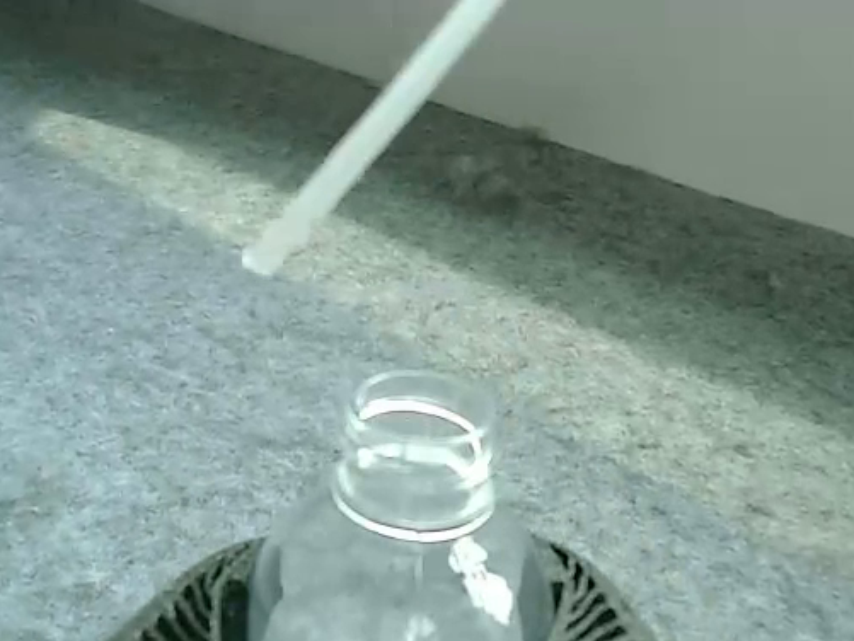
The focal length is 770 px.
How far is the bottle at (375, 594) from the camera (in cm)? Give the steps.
Real span ≈ 4.4 cm
Endpoints: (251, 594), (546, 594)
Span in pixels = 546 - 251 = 295 px
Distance from the camera = focal length * real span / span in pixels = 770 * 4.4 / 295 = 11.5 cm
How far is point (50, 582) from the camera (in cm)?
21.8
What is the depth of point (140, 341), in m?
0.299
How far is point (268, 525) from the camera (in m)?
0.237
